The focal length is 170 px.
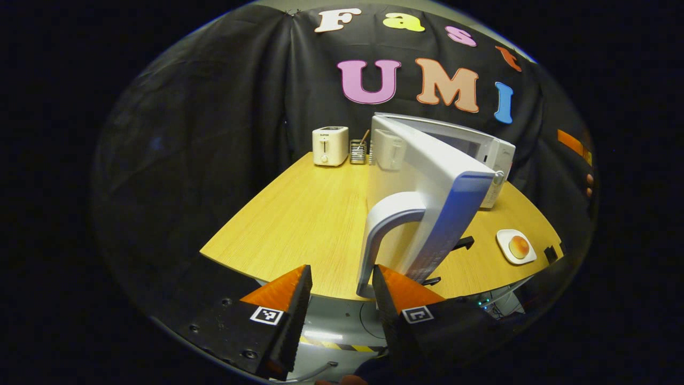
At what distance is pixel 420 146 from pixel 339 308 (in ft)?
3.623

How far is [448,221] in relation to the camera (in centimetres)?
8.7

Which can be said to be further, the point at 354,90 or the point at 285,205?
the point at 354,90

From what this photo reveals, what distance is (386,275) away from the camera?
0.401 ft

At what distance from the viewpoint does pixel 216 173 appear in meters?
0.486

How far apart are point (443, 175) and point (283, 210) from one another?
1.358 feet

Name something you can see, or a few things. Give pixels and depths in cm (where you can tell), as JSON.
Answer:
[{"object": "wooden table", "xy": [299, 214], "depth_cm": 42.6}, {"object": "curved door handle", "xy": [387, 224], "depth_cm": 10.7}, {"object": "white microwave", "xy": [497, 155]}, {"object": "small white plate", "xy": [507, 256]}, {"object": "cream toaster", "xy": [329, 145], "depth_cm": 64.7}, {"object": "wire utensil holder", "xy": [357, 152]}]

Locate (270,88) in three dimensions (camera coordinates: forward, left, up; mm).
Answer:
(639, 354, 615)

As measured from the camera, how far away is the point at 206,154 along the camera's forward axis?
0.427 metres

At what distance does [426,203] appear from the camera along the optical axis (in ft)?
0.333

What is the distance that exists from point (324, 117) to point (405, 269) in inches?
35.60

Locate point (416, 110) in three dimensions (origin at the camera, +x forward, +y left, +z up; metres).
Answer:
(0.678, -0.364, 0.478)

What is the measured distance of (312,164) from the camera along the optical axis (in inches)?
29.51

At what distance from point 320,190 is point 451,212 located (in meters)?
0.473

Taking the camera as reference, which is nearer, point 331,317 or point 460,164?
point 460,164

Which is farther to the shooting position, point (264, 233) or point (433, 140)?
point (264, 233)

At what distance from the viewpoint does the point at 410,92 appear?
2.076ft

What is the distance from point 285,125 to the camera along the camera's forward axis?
2.805 ft
